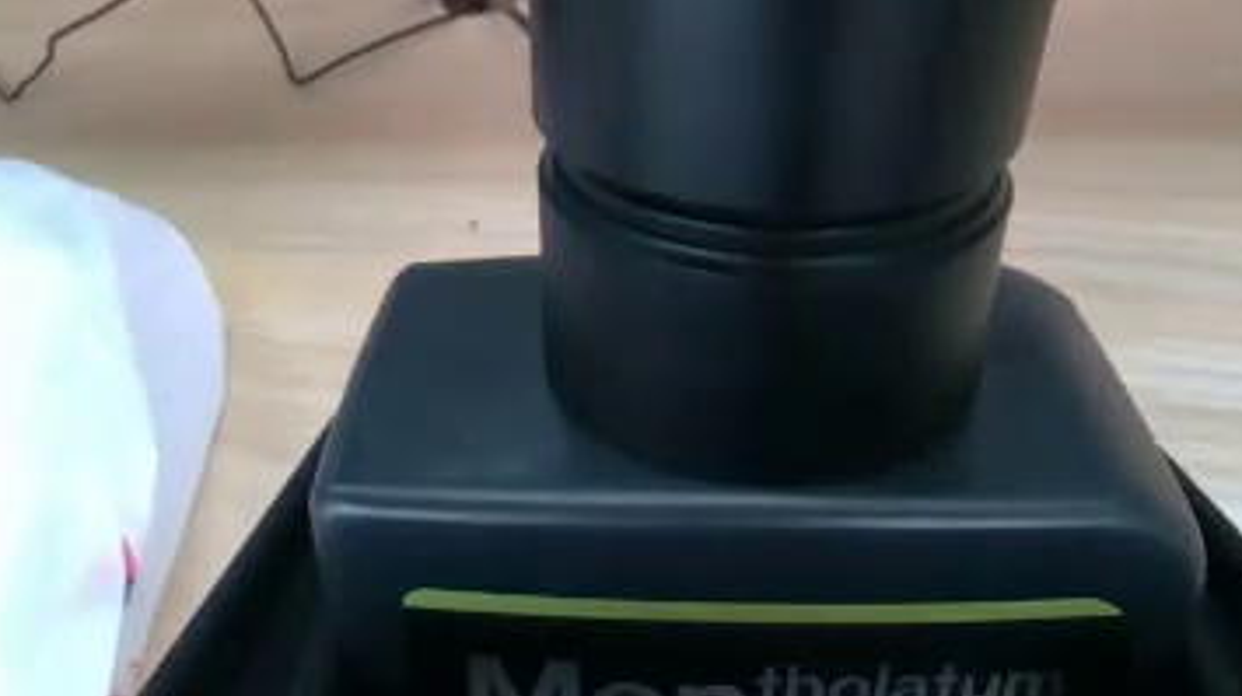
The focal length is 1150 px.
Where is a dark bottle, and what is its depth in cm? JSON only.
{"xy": [764, 547], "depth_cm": 8.2}
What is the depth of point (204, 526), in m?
0.351
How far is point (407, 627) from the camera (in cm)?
8.7
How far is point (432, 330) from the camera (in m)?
0.102
